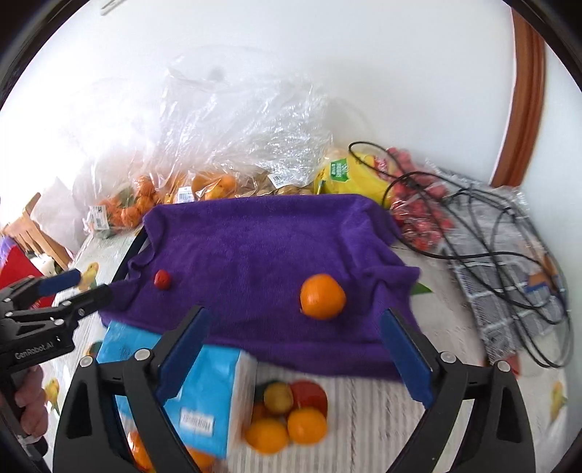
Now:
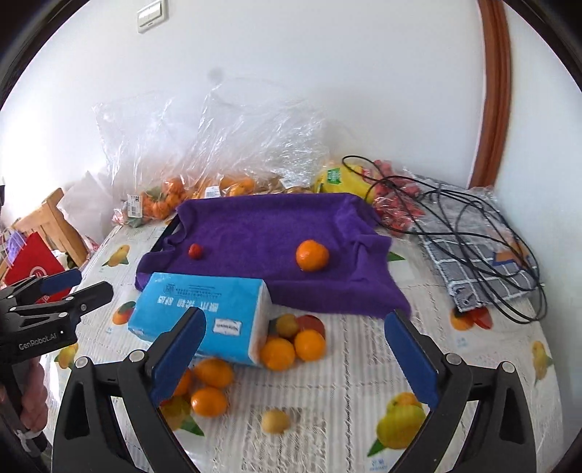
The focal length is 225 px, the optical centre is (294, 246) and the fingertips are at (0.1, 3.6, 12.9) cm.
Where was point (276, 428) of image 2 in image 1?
out of view
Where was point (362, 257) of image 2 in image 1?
[381, 297]
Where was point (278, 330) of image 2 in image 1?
[266, 405]
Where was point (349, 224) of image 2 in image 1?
[362, 244]
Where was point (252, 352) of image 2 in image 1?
[233, 444]
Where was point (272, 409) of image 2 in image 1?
out of view
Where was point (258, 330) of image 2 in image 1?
[239, 413]
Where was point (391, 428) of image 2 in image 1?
out of view
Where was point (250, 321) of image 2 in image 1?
[224, 414]
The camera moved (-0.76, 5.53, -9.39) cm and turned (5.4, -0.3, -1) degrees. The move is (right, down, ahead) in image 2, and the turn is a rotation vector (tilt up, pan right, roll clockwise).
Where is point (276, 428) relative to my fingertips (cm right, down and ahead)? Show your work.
Match in image 1: out of view, so can't triangulate
Estimated depth ≈ 15.2 cm
Right of the camera ≈ -1.6 cm
Down from the camera ≈ 16.2 cm
Offset = (right, down, depth) - fingertips = (-1.6, 16.2, 15.2) - (0.1, 3.6, 12.9) = (-1.7, 12.6, 2.3) cm
Between the fingers? no
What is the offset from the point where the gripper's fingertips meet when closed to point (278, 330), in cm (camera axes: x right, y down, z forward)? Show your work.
Match in image 1: (266, 405)
Lens distortion: too large to triangulate
Estimated depth ≈ 23.5 cm
Right of the camera ≈ -1.8 cm
Down from the camera ≈ 9.2 cm
Offset = (right, down, depth) - fingertips = (-1.8, 9.2, 23.5) - (0.1, 3.6, 12.9) = (-1.9, 5.6, 10.6) cm
Between the fingers? no
